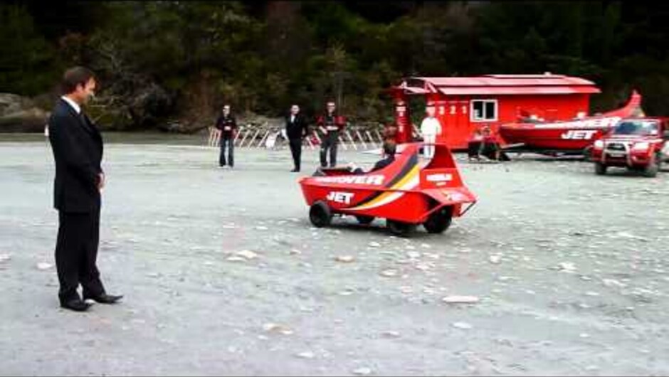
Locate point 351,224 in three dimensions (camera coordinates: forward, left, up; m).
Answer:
(14.45, -0.27, -0.55)

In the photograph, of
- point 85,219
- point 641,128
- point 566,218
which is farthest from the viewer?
point 641,128

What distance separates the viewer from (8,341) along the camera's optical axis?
7117 mm

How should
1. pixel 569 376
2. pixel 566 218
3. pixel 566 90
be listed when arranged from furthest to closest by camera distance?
pixel 566 90, pixel 566 218, pixel 569 376

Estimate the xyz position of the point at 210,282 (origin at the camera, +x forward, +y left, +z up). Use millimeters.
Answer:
(9484, 1252, -951)

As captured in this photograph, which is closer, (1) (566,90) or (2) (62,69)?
(1) (566,90)

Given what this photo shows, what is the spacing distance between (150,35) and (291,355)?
189ft

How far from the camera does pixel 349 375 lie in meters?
6.45

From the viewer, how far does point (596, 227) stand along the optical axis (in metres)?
14.7

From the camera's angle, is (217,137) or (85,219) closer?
(85,219)

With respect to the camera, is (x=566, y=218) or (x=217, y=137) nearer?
(x=566, y=218)

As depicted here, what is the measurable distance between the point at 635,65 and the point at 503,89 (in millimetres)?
28754

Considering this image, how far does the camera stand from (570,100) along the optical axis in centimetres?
3788

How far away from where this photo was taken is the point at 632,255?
39.7 ft

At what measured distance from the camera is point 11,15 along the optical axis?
65.8 m

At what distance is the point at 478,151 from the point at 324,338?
970 inches

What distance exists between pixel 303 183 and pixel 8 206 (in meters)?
5.35

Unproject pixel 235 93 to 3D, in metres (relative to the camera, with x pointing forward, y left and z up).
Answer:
(57.66, 6.09, 5.82)

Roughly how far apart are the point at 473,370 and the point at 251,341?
5.73 feet

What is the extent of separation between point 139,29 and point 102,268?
55.2 metres

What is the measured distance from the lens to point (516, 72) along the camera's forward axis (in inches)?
2387

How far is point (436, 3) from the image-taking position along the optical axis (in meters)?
74.8

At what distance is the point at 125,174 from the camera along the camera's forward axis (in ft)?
78.7
